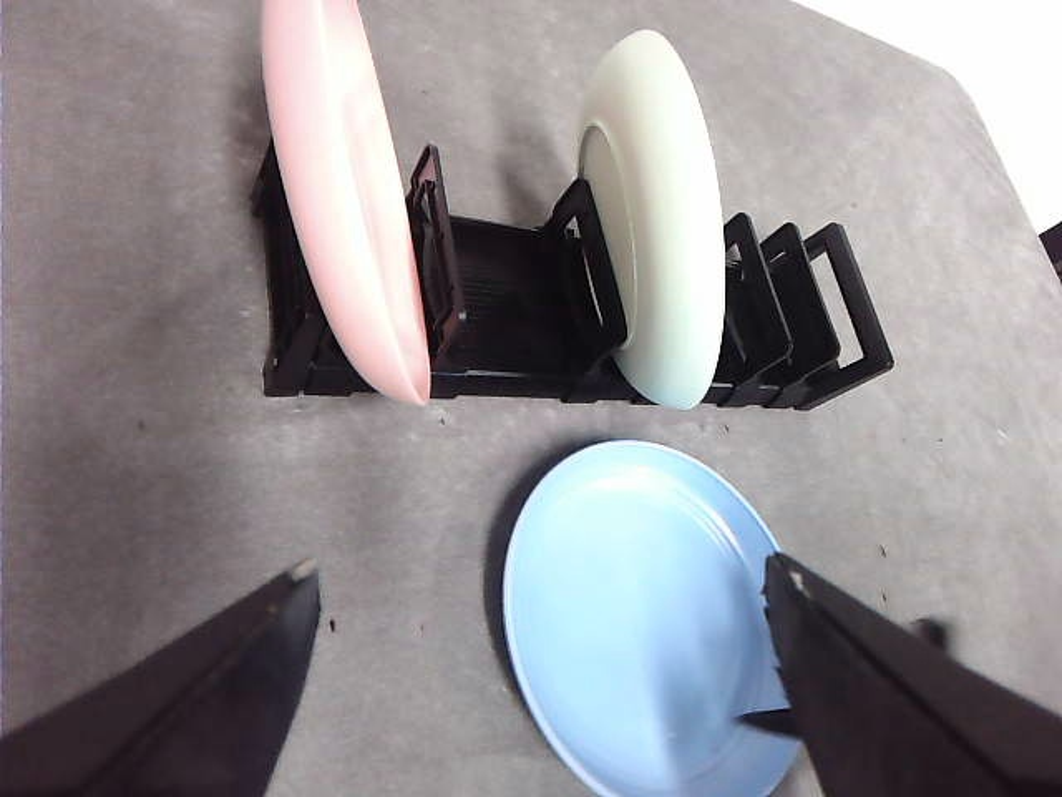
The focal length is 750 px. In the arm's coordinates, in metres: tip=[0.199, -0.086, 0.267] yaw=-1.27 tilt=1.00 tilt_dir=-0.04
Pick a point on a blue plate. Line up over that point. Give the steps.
Blue plate: pixel (639, 638)
Spot straight below the gripper: (264, 759)
Error right in the image ≈ 0.188 m
Error up in the image ≈ 0.070 m
Image right, in the arm's axes = (cos(yaw), sin(yaw)) = (cos(-1.27), sin(-1.27)) = (0.296, -0.955)
Image up, in the arm's axes = (-sin(yaw), cos(yaw)) = (0.955, 0.296)
Move = error right × image right + error up × image up = 0.188 × (0.296, -0.955) + 0.070 × (0.955, 0.296) = (0.122, -0.159) m
New position = tip + move = (0.199, -0.086) + (0.122, -0.159) = (0.321, -0.245) m
Distance to move = √(0.122² + (-0.159)²) = 0.200 m
Already lined up (within 0.02 m)? 0.200 ≥ 0.02, so no
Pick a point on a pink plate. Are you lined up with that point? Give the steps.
Pink plate: pixel (334, 141)
Spot straight below the gripper: (264, 759)
Error right in the image ≈ -0.040 m (as if seen from straight overhead; perspective puts the point's pixel right of the landing spot)
Error up in the image ≈ 0.162 m
Image right, in the arm's axes = (cos(yaw), sin(yaw)) = (cos(-1.27), sin(-1.27)) = (0.296, -0.955)
Image up, in the arm's axes = (-sin(yaw), cos(yaw)) = (0.955, 0.296)
Move = error right × image right + error up × image up = -0.040 × (0.296, -0.955) + 0.162 × (0.955, 0.296) = (0.143, 0.086) m
New position = tip + move = (0.199, -0.086) + (0.143, 0.086) = (0.342, 0.000) m
Distance to move = √(0.143² + 0.086²) = 0.167 m
Lined up (within 0.02 m)? 0.167 ≥ 0.02, so no
